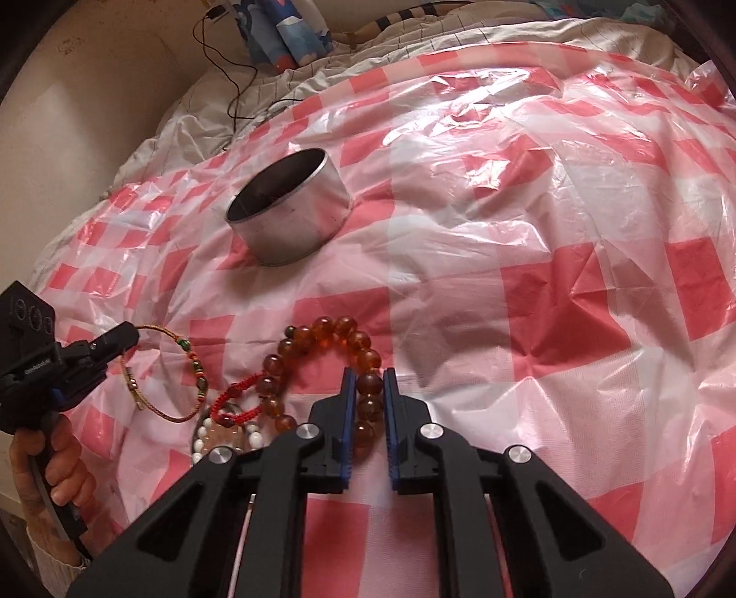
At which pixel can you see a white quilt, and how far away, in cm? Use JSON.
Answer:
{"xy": [193, 115], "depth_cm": 50.9}

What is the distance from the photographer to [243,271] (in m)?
0.22

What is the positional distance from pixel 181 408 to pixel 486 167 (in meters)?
0.28

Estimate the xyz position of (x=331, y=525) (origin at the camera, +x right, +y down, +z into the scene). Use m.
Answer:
(-0.016, 0.090, 0.091)

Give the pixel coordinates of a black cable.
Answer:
[230,83]

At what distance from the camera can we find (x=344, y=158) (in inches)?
9.99

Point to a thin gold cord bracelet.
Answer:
[184,368]

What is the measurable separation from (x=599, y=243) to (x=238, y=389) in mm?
208

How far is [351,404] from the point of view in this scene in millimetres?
96

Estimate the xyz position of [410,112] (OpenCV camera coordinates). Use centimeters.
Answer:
(4.5, -21.6, 25.6)

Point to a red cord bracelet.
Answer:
[235, 400]

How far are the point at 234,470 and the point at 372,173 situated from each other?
0.23 metres

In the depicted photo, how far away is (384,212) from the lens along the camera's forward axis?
0.18 m

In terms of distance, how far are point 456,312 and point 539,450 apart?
0.232 ft

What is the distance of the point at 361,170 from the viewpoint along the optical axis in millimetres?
230

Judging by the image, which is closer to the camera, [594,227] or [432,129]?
[594,227]

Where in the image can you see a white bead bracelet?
(226,437)

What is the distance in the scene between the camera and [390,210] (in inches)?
7.17

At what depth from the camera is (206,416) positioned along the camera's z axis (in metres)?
0.16

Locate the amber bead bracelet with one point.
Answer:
[322,341]

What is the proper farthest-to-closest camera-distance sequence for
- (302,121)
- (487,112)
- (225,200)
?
(302,121)
(225,200)
(487,112)

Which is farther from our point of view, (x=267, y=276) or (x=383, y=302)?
(x=267, y=276)

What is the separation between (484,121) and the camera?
0.21 metres
